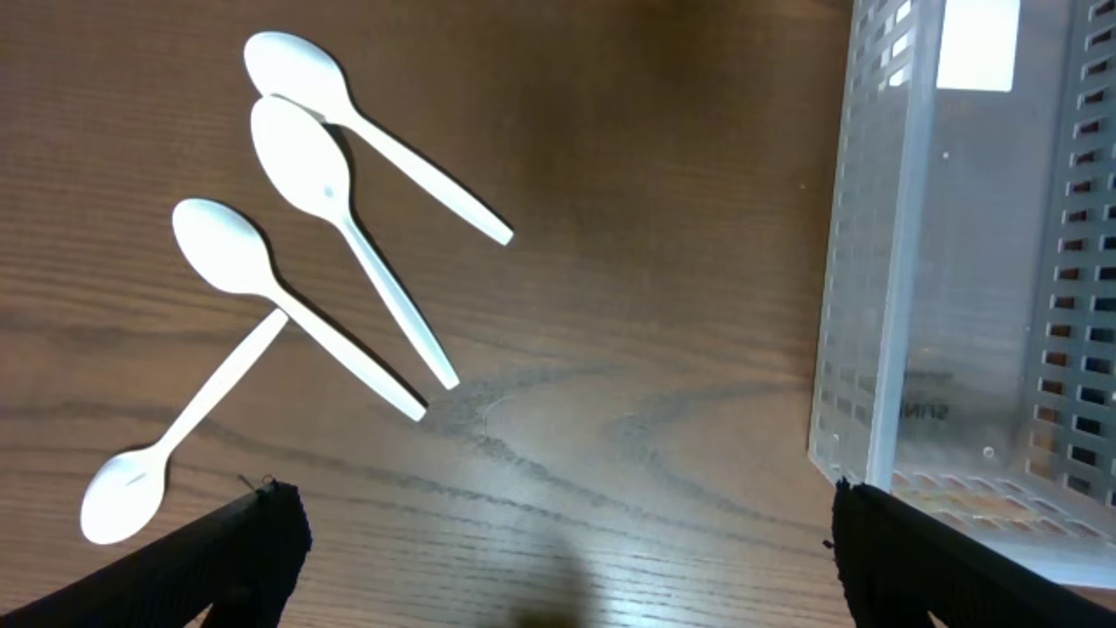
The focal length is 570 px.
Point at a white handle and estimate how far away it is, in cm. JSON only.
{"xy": [246, 354], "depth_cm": 29.4}
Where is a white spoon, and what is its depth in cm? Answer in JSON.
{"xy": [222, 245], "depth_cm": 28.9}
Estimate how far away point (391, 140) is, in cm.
28.5
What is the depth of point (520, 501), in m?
0.295
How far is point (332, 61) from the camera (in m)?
0.284
